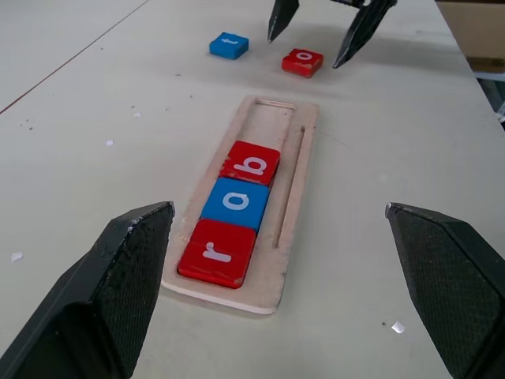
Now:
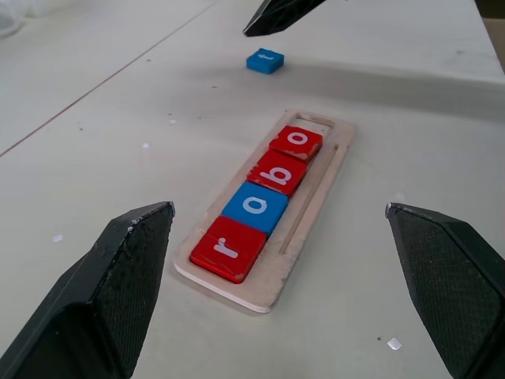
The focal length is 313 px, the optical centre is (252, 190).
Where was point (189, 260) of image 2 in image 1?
[177, 272]
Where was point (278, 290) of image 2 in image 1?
[281, 288]
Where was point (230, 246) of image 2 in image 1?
[220, 250]
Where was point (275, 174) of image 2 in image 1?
[250, 164]
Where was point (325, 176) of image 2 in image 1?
[299, 160]
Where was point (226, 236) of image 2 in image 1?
[213, 240]
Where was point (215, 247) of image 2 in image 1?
[204, 254]
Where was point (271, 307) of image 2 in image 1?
[277, 307]
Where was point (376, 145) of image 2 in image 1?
[341, 123]
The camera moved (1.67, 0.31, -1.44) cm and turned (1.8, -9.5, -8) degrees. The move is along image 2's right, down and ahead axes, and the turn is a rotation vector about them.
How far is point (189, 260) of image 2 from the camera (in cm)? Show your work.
In image 1: (177, 272)
Lens distortion: small
Without the rotation = (177, 272) rotated by (-1.8, 9.5, 8) degrees = (219, 273)
Shift in x = 219 − 189 = 30 px
Pixels from centre = 219 − 252 = -33 px
Depth = (focal length × move right − pixels from centre × move ahead) / shift = (313 × 1.67 − (-33) × (-1.44)) / 30 = (522.71 − 47.52) / 30 = 475.19 / 30 = 15.8 cm
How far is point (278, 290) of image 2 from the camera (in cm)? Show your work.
In image 1: (281, 288)
Lens distortion: small
Without the rotation = (281, 288) rotated by (-1.8, 9.5, 8) degrees = (320, 309)
Shift in x = 320 − 278 = 42 px
Pixels from centre = 320 − 252 = 68 px
Depth = (focal length × move right − pixels from centre × move ahead) / shift = (313 × 1.67 − 68 × (-1.44)) / 42 = (522.71 − (-97.92)) / 42 = 620.63 / 42 = 14.8 cm
